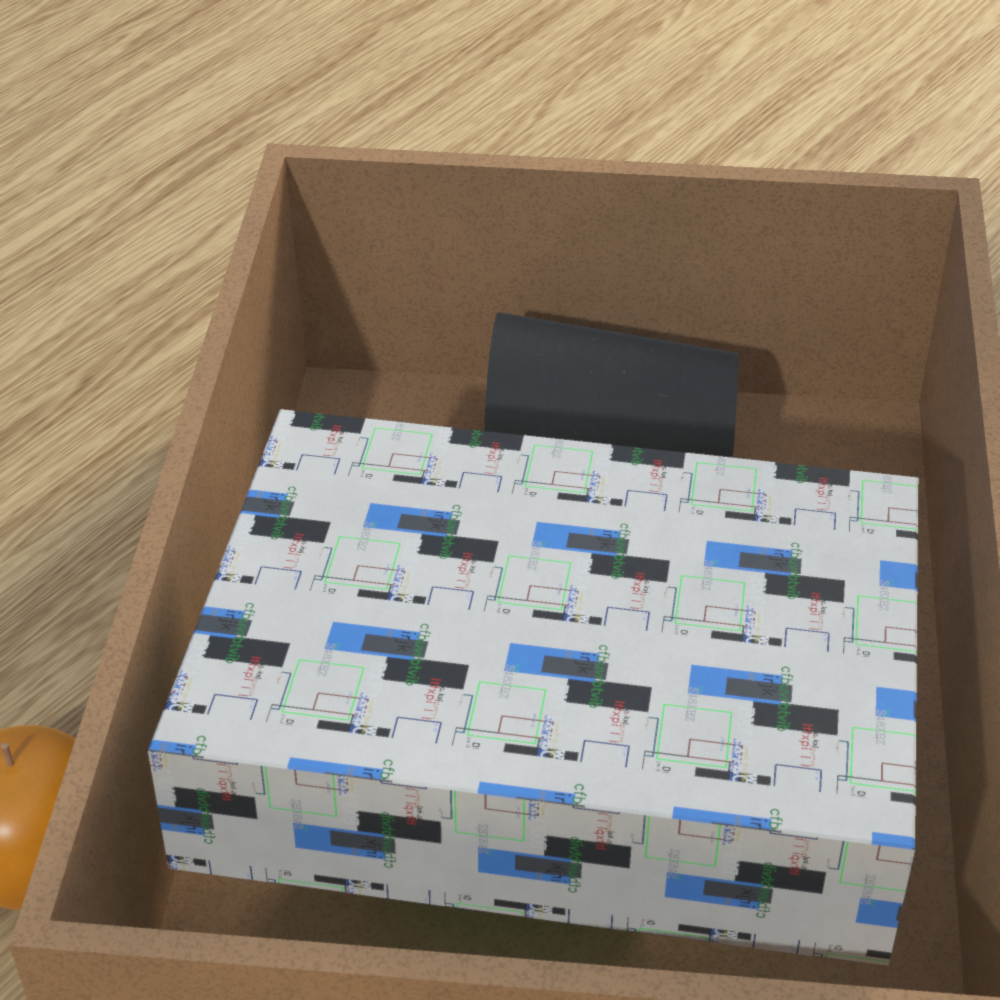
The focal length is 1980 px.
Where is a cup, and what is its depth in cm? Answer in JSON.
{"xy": [609, 388], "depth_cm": 80.7}
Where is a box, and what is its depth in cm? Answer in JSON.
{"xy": [558, 686], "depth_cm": 59.7}
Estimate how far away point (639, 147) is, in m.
1.050
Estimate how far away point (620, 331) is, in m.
0.887
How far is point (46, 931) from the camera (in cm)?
56.5
